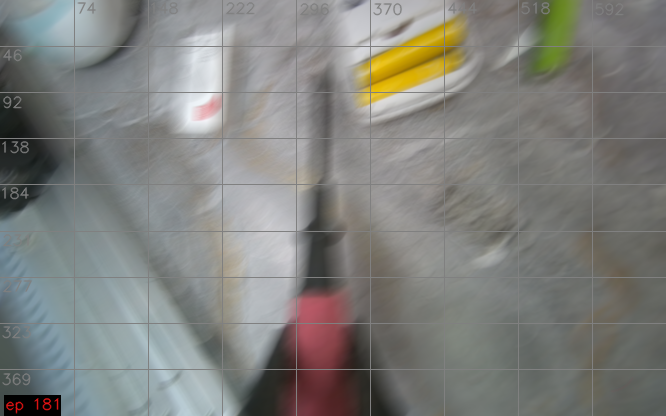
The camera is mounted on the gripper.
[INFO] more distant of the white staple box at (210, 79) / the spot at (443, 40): The white staple box at (210, 79).
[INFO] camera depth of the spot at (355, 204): 127 mm.
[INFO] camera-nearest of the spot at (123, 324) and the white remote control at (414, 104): The white remote control at (414, 104).
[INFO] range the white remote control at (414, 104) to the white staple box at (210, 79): 118 mm.
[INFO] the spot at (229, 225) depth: 148 mm.
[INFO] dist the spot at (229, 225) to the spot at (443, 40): 146 mm.
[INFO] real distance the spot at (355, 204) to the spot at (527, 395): 109 mm.
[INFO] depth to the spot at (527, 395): 102 mm.
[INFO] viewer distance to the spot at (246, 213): 146 mm.
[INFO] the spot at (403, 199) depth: 121 mm.
